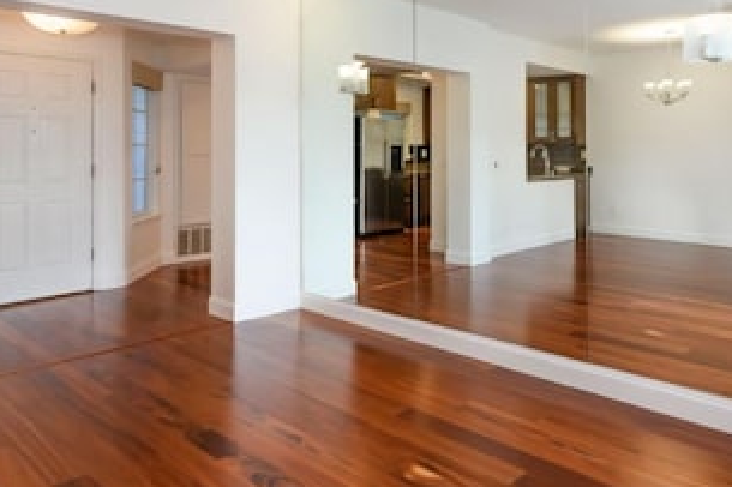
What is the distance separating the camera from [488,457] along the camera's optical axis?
2479 mm

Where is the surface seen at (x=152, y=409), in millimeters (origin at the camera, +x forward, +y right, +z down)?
(3010, -1006, 767)

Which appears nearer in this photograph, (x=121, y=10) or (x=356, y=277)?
(x=121, y=10)

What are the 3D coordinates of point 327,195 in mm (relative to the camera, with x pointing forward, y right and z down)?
(4769, -290, -414)

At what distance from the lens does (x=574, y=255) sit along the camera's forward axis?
3723mm

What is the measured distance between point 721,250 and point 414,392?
5.95 ft

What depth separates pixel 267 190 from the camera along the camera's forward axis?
4563mm

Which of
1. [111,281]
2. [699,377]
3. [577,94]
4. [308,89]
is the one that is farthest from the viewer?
[111,281]

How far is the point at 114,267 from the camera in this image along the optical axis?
18.4 ft

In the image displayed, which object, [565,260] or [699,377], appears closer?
[699,377]

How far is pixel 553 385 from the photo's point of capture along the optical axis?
10.6 ft

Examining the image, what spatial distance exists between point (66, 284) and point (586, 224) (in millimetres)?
4362

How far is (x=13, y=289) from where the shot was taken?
16.7ft

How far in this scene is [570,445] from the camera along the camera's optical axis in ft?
8.40

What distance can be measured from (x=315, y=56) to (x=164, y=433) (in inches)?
118

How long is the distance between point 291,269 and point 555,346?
220 cm

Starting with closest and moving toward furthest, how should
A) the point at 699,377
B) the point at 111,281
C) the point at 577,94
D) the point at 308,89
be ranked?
the point at 699,377 → the point at 577,94 → the point at 308,89 → the point at 111,281

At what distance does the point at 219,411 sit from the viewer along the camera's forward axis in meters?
2.97

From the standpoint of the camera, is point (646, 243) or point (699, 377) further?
point (646, 243)

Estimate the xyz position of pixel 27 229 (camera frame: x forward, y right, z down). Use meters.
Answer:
(5.13, -2.79, -0.16)

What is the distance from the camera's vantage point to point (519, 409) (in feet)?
9.61

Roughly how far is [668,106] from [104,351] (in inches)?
143

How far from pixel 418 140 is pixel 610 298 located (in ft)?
6.06
